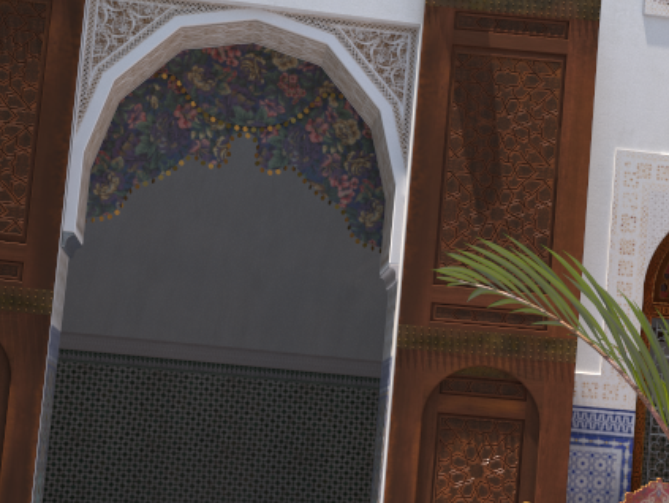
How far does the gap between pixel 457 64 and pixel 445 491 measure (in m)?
1.38

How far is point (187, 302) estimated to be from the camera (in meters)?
7.19

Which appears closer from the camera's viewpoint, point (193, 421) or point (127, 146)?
point (127, 146)

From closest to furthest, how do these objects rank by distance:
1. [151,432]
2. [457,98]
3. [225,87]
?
[457,98] < [225,87] < [151,432]

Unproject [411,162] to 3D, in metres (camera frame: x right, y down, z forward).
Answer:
(0.25, -0.29, 4.49)

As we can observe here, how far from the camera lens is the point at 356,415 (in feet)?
23.6

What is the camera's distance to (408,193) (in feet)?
14.8

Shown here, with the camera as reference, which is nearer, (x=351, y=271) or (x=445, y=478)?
(x=445, y=478)

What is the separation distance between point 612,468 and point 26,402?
6.16 feet

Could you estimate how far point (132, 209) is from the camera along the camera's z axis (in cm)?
723

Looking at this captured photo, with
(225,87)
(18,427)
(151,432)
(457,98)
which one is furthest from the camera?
(151,432)

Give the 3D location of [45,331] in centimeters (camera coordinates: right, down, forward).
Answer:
(-89, 25, 429)

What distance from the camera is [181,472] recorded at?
7058mm

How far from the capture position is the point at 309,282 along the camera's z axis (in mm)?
7263

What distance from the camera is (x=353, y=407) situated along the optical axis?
23.6ft

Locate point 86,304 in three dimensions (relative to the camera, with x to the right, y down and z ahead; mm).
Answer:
(-1272, 276, 7144)

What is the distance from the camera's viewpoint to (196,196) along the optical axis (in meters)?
7.28

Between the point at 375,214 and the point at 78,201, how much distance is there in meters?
1.02

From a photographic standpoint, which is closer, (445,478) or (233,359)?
(445,478)

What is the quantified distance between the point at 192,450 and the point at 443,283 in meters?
3.01

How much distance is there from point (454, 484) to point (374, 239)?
3.06ft

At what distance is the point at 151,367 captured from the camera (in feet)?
23.4

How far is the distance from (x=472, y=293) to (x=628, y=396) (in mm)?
715
